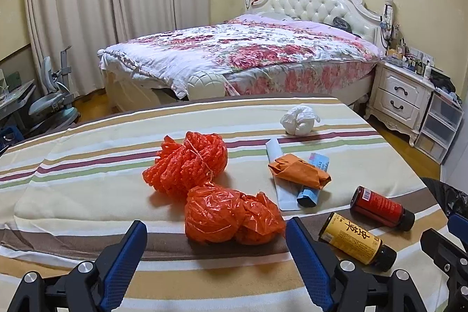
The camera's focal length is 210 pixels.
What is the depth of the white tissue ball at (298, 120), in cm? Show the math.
Physical size ≈ 3.9 cm
Edge pixels: (288, 110), (310, 132)
Size in pixels = sqrt((310 - 288)^2 + (132 - 110)^2) = 31 px
Distance = focal length * physical size / size in pixels = 210 * 3.9 / 31 = 26.4 cm
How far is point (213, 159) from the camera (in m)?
0.186
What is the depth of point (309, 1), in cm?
157.5
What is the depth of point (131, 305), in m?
0.123
